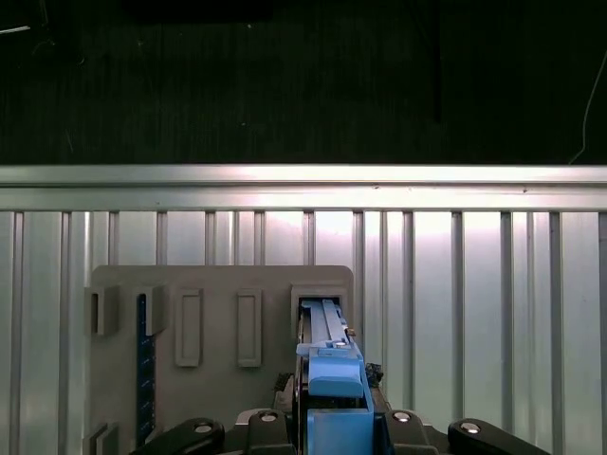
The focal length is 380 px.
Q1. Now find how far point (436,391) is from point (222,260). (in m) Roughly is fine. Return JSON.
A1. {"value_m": 0.20}

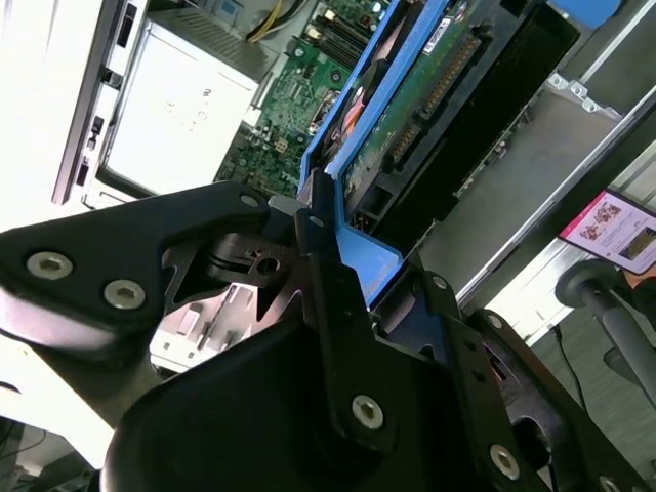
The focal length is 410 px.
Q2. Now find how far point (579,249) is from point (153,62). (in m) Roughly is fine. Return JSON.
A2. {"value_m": 0.54}

